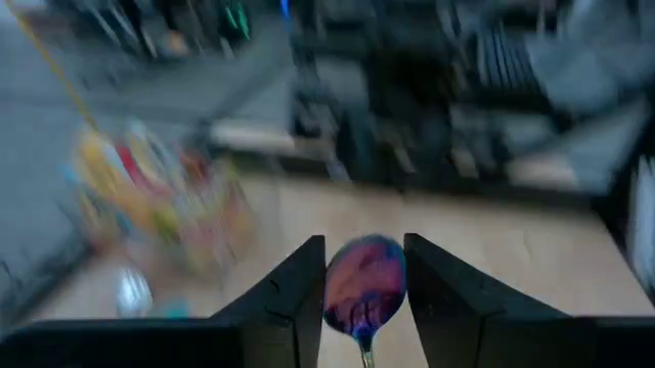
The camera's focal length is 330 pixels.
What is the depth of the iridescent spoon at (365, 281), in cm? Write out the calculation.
Real size ≈ 3.0 cm
Opposite edges: (343, 333), (385, 238)
Size in the image = √((385 − 343)² + (333 − 238)²) = 104 px
Distance from the camera = focal length × real size ÷ size in the image = 330 × 3.0 ÷ 104 = 9.5 cm
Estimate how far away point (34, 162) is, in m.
2.262
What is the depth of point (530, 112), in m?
0.736
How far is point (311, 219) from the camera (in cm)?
52.4
